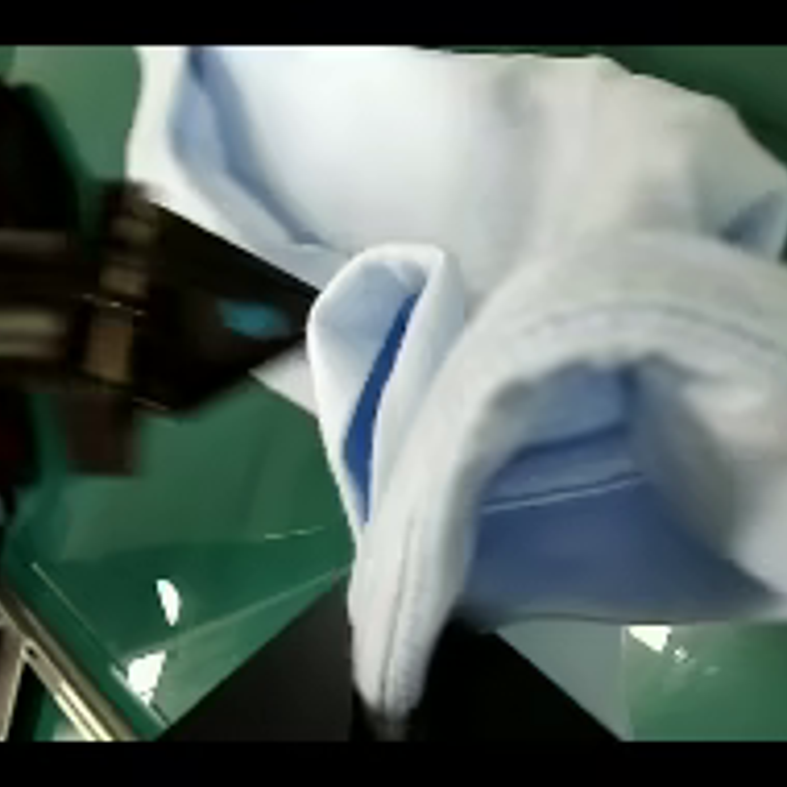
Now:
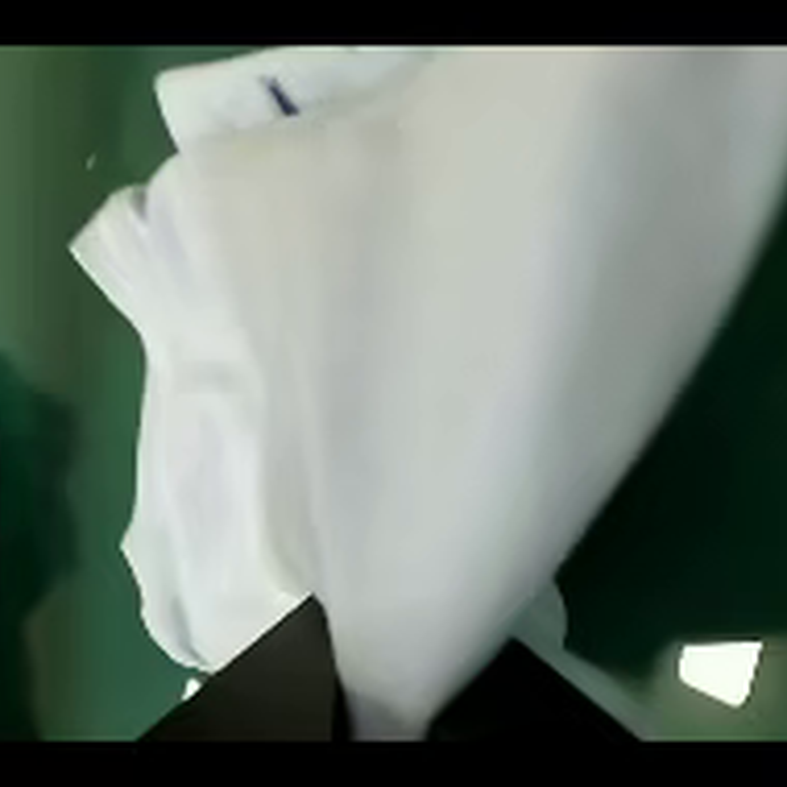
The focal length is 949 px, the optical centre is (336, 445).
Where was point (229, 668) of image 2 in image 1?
on the gripper
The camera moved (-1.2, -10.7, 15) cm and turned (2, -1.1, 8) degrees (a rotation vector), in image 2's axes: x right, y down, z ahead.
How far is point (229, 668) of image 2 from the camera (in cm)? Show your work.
Same point in image 1: it moves with the camera, so can't triangulate
Estimated depth: about 14.6 cm
